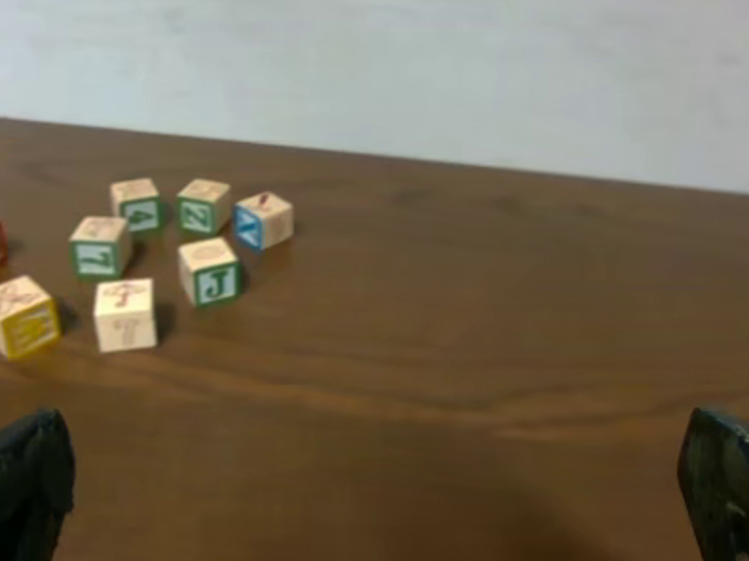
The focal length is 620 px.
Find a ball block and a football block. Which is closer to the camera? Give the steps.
Ball block: pixel (16, 306), depth: about 32.7 cm
Football block: pixel (209, 270), depth: about 37.7 cm
Comparison: 32.7 < 37.7
Closer: ball block
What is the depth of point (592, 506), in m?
0.286
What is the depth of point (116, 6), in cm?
55.4
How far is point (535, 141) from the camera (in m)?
0.590
